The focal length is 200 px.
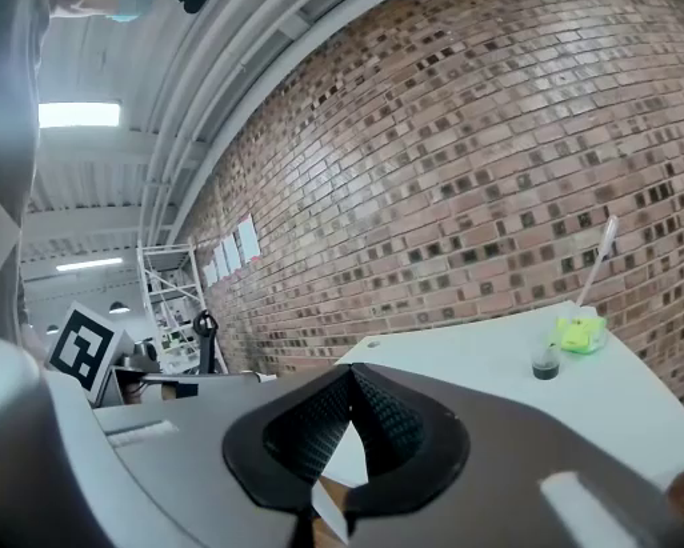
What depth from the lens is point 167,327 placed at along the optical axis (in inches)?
72.77

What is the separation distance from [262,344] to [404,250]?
4.194 feet

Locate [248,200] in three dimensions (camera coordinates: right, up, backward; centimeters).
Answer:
(-65.0, 50.3, -128.0)

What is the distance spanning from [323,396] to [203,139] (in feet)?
9.16

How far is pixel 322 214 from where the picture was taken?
3.060 feet

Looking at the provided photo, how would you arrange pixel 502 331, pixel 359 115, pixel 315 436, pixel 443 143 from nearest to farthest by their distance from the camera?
1. pixel 315 436
2. pixel 502 331
3. pixel 443 143
4. pixel 359 115

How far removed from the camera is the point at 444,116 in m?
0.55

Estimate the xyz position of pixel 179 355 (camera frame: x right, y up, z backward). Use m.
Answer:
(-1.779, -0.901, -1.802)

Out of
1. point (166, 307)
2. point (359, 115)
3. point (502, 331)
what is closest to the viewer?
point (502, 331)

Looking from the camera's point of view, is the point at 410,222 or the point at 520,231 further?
the point at 410,222

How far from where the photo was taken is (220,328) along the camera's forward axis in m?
1.92

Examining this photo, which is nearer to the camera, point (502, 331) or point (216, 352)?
point (502, 331)

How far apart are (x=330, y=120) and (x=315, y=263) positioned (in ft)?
2.33

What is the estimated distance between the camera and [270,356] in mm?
1415

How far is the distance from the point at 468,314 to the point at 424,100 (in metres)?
0.81

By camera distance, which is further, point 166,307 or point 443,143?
point 166,307

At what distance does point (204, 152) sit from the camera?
5.967 ft

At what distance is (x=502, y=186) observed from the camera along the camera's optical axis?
505 mm

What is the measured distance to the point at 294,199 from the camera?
1026mm

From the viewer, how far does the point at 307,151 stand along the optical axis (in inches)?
36.57

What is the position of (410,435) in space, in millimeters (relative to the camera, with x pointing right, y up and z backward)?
(25, -61, -62)

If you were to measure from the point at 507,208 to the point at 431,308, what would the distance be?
437mm

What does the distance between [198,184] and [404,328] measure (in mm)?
2460
